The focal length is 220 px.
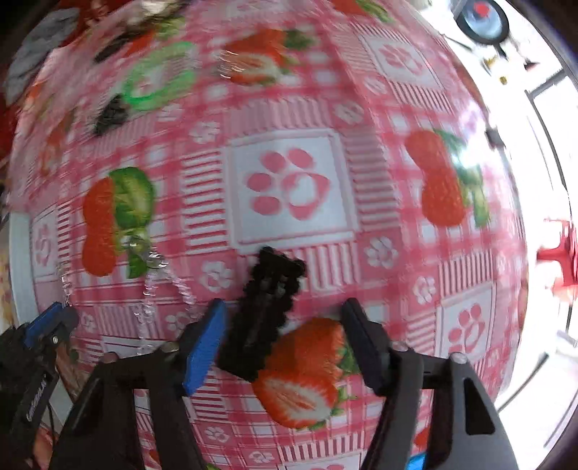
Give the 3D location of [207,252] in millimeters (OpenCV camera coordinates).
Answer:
(-45, 4, 126)

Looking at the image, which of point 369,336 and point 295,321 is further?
point 295,321

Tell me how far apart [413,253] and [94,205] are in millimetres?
238

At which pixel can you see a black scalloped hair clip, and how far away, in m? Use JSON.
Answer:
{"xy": [267, 307], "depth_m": 0.117}

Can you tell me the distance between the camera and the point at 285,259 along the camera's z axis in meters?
0.112

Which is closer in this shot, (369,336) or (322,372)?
(369,336)

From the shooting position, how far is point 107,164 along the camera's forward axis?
0.130 m

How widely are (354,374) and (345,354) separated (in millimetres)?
18

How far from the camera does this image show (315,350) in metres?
0.121

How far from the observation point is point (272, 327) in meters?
0.118

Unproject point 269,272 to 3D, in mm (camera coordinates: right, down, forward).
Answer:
(-7, 13, 116)

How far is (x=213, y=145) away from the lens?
0.422 ft

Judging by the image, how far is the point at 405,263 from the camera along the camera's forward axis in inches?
4.85

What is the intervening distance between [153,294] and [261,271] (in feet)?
0.248

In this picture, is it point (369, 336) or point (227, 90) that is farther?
point (227, 90)

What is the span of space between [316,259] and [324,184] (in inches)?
1.72

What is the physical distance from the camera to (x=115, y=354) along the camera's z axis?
0.118 metres

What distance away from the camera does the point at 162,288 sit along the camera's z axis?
125 mm
